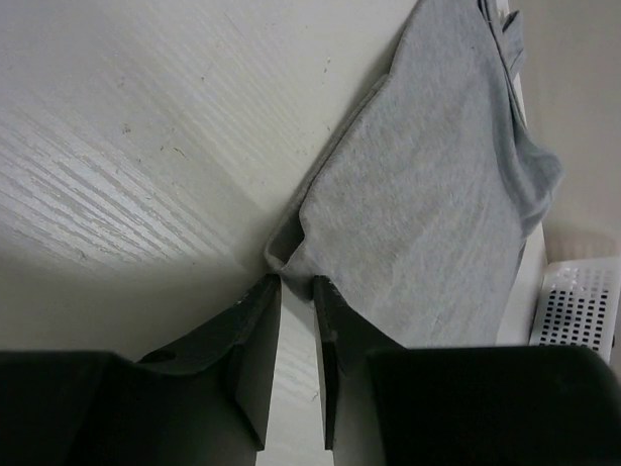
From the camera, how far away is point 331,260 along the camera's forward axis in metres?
0.18

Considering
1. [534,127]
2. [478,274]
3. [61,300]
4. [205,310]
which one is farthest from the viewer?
[534,127]

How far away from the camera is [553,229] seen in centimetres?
66.3

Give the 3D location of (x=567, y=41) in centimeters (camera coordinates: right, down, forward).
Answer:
(25.4, -18.8, 39.0)

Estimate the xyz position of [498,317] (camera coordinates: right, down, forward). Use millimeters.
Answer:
(203, 92, 423)

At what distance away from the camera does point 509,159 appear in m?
0.36

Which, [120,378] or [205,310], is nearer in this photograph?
[120,378]

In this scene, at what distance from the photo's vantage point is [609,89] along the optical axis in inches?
16.29

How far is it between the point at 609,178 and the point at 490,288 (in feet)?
0.93

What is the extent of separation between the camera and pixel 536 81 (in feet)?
1.44

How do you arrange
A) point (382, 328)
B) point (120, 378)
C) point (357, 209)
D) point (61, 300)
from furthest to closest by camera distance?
point (382, 328)
point (357, 209)
point (61, 300)
point (120, 378)

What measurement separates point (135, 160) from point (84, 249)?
0.089 ft

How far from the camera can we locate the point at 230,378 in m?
0.08

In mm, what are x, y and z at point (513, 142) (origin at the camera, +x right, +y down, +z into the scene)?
(181, -81, 352)

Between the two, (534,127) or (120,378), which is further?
(534,127)

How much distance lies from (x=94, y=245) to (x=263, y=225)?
60 mm

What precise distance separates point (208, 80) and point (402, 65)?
0.12 meters

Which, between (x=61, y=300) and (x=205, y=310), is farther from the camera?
(x=205, y=310)

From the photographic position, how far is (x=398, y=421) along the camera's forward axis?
0.122 feet

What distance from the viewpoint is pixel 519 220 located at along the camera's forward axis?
1.394ft

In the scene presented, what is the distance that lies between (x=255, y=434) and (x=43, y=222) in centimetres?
8.0

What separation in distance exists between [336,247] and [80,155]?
112 millimetres

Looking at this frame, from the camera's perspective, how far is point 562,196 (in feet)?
1.92
